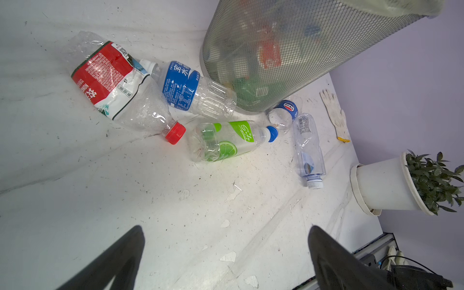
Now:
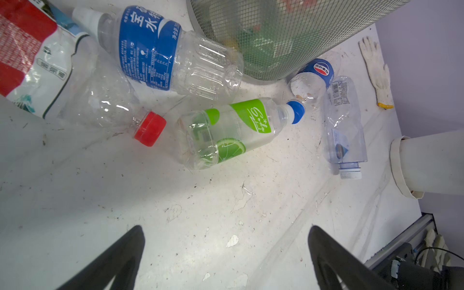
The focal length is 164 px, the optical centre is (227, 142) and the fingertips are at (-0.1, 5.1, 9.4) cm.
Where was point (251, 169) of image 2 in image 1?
[240, 172]
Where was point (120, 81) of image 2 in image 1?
[161, 101]
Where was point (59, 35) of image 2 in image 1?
[134, 73]
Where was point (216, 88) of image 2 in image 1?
[219, 111]
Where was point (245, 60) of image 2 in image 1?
[237, 97]
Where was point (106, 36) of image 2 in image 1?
[156, 76]
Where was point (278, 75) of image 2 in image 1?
[259, 108]
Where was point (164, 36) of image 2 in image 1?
[191, 79]
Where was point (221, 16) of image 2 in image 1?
[225, 70]
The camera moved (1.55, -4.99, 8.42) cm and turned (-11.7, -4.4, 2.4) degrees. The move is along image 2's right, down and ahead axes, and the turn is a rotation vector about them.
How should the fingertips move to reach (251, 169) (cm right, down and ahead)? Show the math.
Match in image 1: (240, 172)
Lens distortion: small
With the camera's turn undone = (240, 172) rotated by (11.7, 4.4, -2.4) degrees = (253, 137)
Shift in y = 137 - 169 = -32 px
Pixels from centre = 137 - 142 = -5 px
Depth = (focal length × move down - pixels from centre × move ahead) / shift = (164 × (-4.99) - (-5) × 8.42) / (-32) = (-818.36 - (-42.1)) / (-32) = -776.26 / (-32) = 24.3 cm
Right of the camera ≈ 3.6 cm
Down from the camera ≈ 3.8 cm
From the fingertips = (right, down, depth) - fingertips = (3.6, 3.8, 24.3) - (-0.1, 5.1, 9.4) = (3.7, -1.3, 14.9) cm
Would the fingertips close on that exact spot? no
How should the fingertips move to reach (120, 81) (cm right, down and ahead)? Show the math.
Match in image 1: (161, 101)
Lens distortion: small
With the camera's turn undone = (161, 101) rotated by (11.7, 4.4, -2.4) degrees = (169, 68)
Shift in x = 169 - 120 = 49 px
Pixels from centre = 169 - 227 = -58 px
Depth = (focal length × move right - pixels from centre × move ahead) / shift = (164 × 1.55 - (-58) × 8.42) / 49 = (254.2 - (-488.36)) / 49 = 742.56 / 49 = 15.2 cm
Right of the camera ≈ -10.0 cm
Down from the camera ≈ -5.3 cm
From the fingertips = (right, down, depth) - fingertips = (-10.0, -5.3, 15.2) - (-0.1, 5.1, 9.4) = (-9.9, -10.4, 5.8) cm
Would the fingertips close on that exact spot? no
